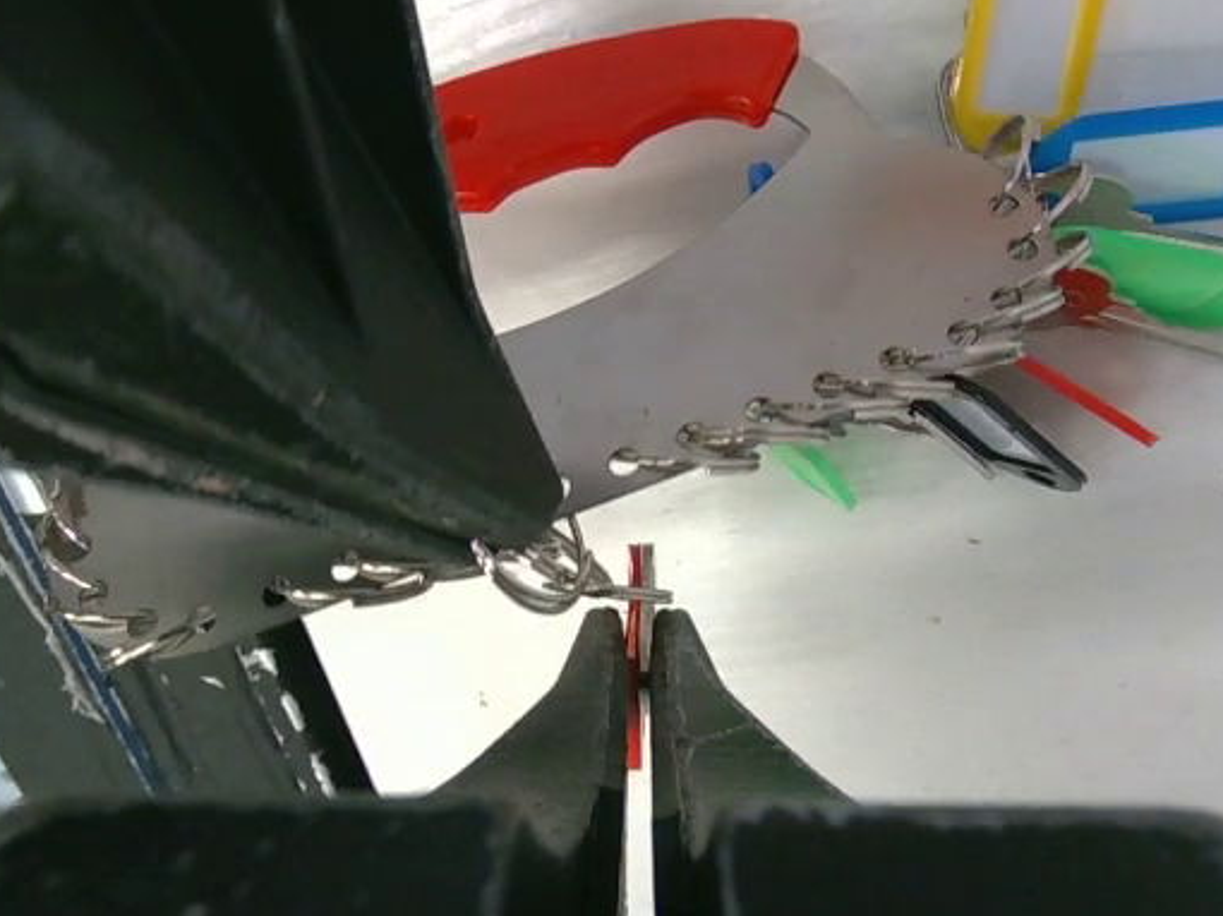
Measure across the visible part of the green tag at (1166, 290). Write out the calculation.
Actual size ≈ 1.4 cm
Edges: (1160, 318), (1179, 244)
Apparent size = √((1179 - 1160)² + (318 - 244)²) = 76 px
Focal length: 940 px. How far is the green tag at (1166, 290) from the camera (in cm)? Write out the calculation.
Distance = focal length · actual size / apparent size = 940 · 1.4 / 76 = 17.3 cm
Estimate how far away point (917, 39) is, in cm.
16.7
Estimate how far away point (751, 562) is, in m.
0.214
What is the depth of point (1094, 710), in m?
0.209
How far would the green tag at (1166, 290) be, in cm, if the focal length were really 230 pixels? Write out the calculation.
Distance = focal length · actual size / apparent size = 230 · 1.4 / 76 = 4.2 cm
